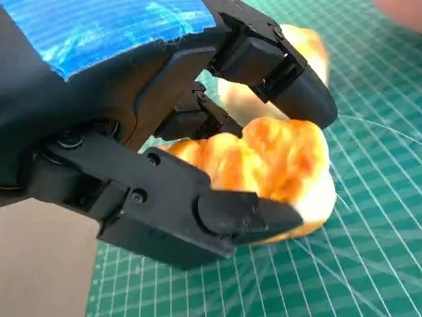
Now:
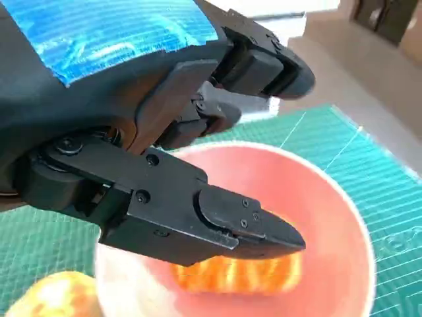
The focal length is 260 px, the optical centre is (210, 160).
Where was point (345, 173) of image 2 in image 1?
out of view
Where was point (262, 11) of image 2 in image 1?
out of view
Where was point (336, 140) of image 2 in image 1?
out of view
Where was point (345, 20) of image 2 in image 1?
out of view
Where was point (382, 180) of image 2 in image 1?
out of view
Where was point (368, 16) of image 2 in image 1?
out of view
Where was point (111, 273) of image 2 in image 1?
out of view
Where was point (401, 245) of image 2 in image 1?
out of view
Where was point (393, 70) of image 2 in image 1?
out of view
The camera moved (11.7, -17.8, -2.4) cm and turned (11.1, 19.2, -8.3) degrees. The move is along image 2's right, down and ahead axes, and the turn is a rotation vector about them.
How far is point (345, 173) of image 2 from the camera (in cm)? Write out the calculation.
In image 1: out of view, so can't triangulate
Estimated depth ≈ 34.2 cm
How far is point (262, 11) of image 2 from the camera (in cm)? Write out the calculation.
In image 1: out of view, so can't triangulate
Estimated depth ≈ 87.5 cm
